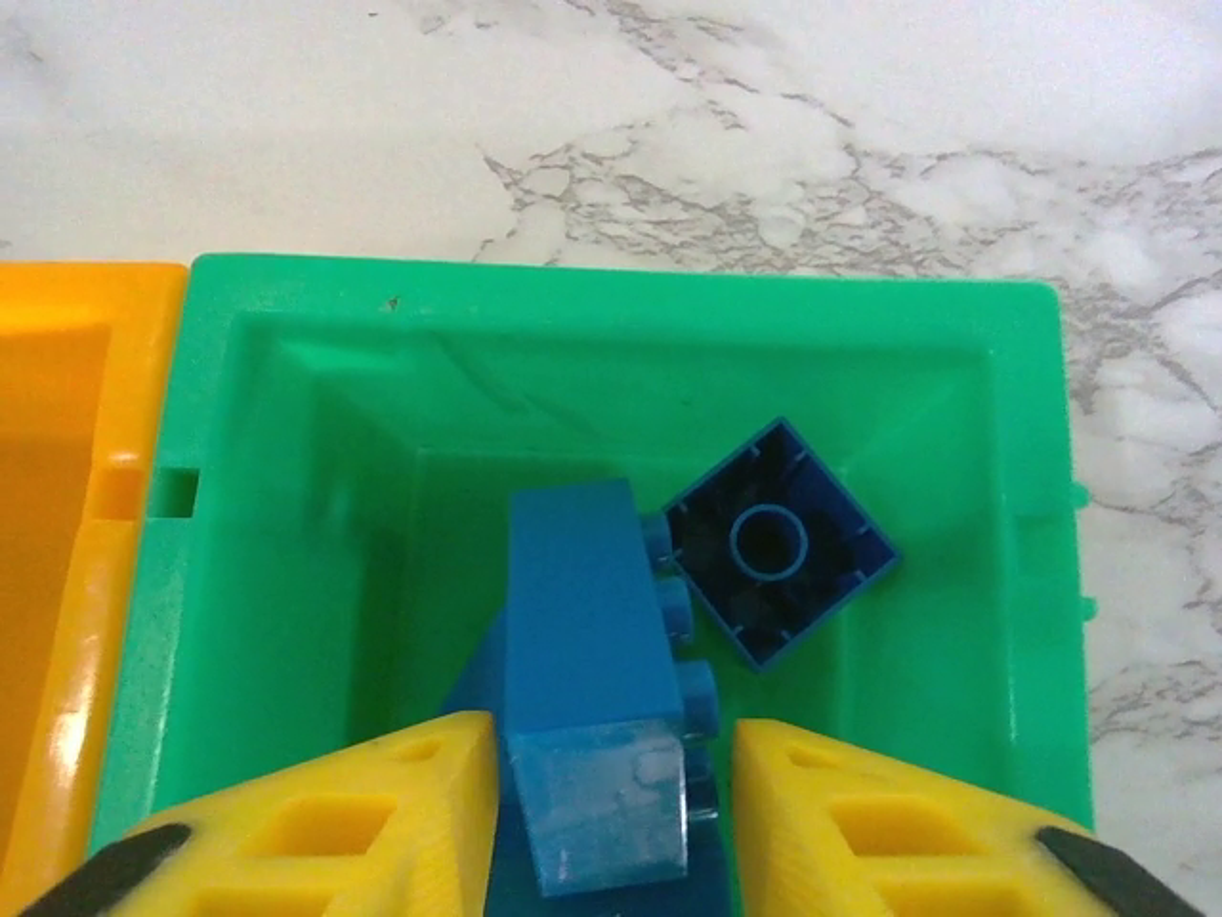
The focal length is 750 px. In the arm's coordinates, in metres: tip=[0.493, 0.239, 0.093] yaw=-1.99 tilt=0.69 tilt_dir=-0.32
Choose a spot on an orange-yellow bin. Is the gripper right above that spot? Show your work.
Orange-yellow bin: pixel (86, 329)
Going straight down, the gripper lands at: (615, 754)
Error right in the picture ≈ -0.077 m
Error up in the picture ≈ 0.058 m
Picture right, in the arm's axes = (cos(yaw), sin(yaw)) = (cos(-1.99), sin(-1.99)) = (-0.407, -0.913)
Picture up, in the arm's axes = (-sin(yaw), cos(yaw)) = (0.913, -0.407)
Move = error right * picture right + error up * picture up = -0.077 * (-0.407, -0.913) + 0.058 * (0.913, -0.407) = (0.084, 0.047) m
New position = tip + move = (0.493, 0.239) + (0.084, 0.047) = (0.577, 0.286) m
Distance to move = sqrt(0.084^2 + 0.047^2) = 0.096 m
Lined up (within 0.02 m)? 0.096 >= 0.02, so no
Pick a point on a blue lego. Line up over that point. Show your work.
Blue lego: pixel (774, 543)
Going straight down, the gripper lands at: (615, 754)
Error right in the picture ≈ 0.024 m
Error up in the picture ≈ 0.032 m
Picture right, in the arm's axes = (cos(yaw), sin(yaw)) = (cos(-1.99), sin(-1.99)) = (-0.407, -0.913)
Picture up, in the arm's axes = (-sin(yaw), cos(yaw)) = (0.913, -0.407)
Move = error right * picture right + error up * picture up = 0.024 * (-0.407, -0.913) + 0.032 * (0.913, -0.407) = (0.019, -0.035) m
New position = tip + move = (0.493, 0.239) + (0.019, -0.035) = (0.512, 0.204) m
Distance to move = sqrt(0.019^2 + (-0.035)^2) = 0.040 m
Lined up before the move (within 0.02 m)? 0.040 >= 0.02, so no
